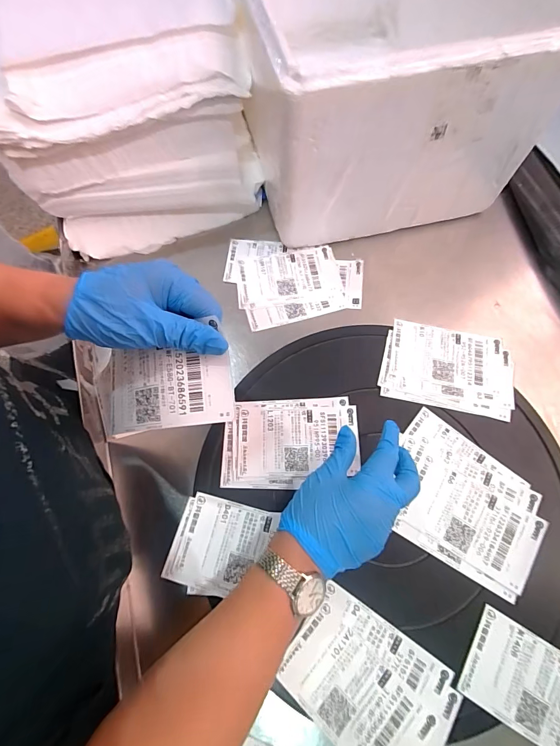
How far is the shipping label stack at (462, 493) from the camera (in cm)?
36.8
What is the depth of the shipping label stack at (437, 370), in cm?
42.0
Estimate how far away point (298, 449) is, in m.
0.391
